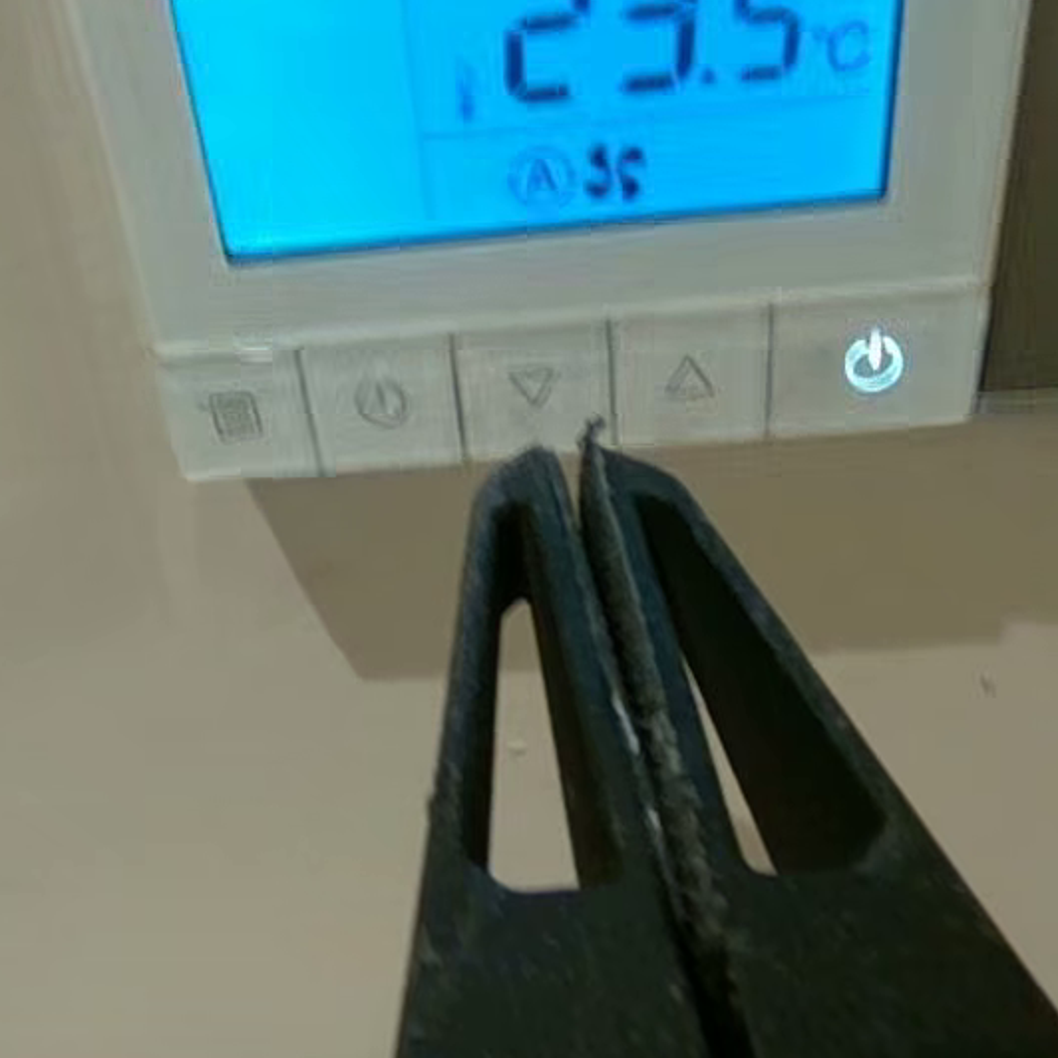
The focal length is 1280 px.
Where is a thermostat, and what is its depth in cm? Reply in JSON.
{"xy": [553, 102], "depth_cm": 12.2}
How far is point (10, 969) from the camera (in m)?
0.236
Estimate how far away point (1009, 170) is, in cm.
12.6
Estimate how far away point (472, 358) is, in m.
0.137
